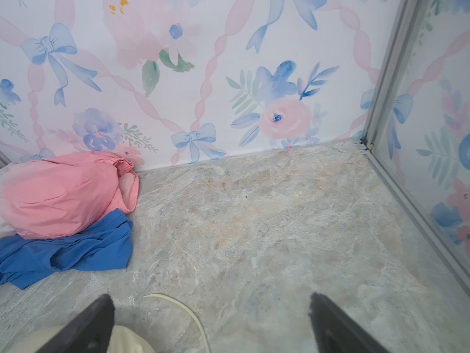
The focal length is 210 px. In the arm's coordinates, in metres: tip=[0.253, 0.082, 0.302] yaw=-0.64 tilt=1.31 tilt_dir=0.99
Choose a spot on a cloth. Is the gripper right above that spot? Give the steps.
Cloth: at (129, 352)
Where the gripper would land: below the picture
Gap right in the picture ~ -0.176 m
Gap up in the picture ~ 0.039 m
Picture right, in the arm's axes = (cos(yaw), sin(yaw)) = (cos(-0.64), sin(-0.64)) = (0.802, -0.597)
Picture up, in the arm's axes = (-sin(yaw), cos(yaw)) = (0.597, 0.802)
Move = gap right * picture right + gap up * picture up = -0.176 * (0.802, -0.597) + 0.039 * (0.597, 0.802) = (-0.118, 0.136) m
Target = tip + move = (0.253, 0.082) + (-0.118, 0.136) = (0.135, 0.218) m
Length of the move = sqrt((-0.118)**2 + 0.136**2) = 0.180 m
Lined up (within 0.02 m)? 0.180 >= 0.02, so no
